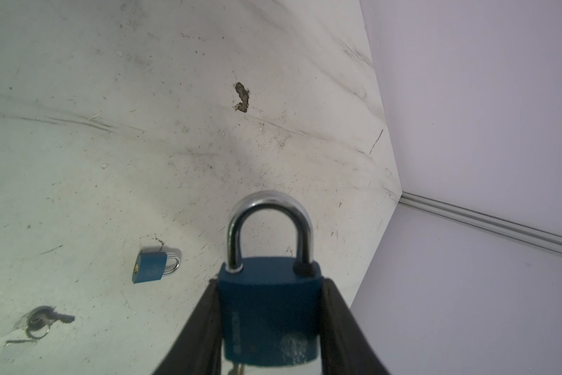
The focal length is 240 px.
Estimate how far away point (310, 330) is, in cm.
8.1
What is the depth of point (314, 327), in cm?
8.1
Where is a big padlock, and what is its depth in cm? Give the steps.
Position in the image: (269, 289)
Opposite edges: (218, 275), (322, 282)
Span in the image = √((322 - 218)² + (282 - 275)²) = 104 px
Actual span ≈ 3.6 cm
Depth = focal length × actual span / span in the image = 240 × 3.6 / 104 = 8.3 cm
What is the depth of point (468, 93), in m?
0.424
